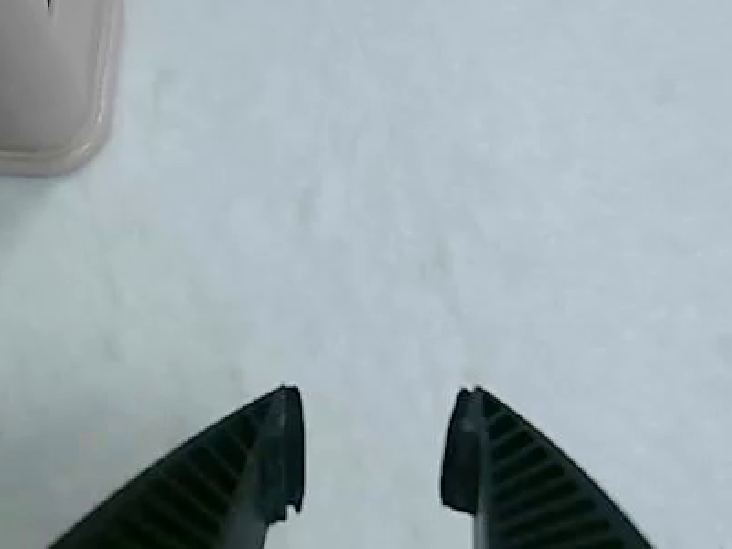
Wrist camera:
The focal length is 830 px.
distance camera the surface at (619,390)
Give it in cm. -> I'd say 22.1cm.
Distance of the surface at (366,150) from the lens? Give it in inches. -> The depth is 9.5in.
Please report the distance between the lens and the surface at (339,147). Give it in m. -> The surface at (339,147) sits about 0.241m away.
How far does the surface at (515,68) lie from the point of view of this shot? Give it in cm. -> That's 25.3cm.
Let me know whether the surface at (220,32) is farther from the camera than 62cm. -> no
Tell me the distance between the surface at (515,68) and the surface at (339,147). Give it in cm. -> roughly 5.9cm
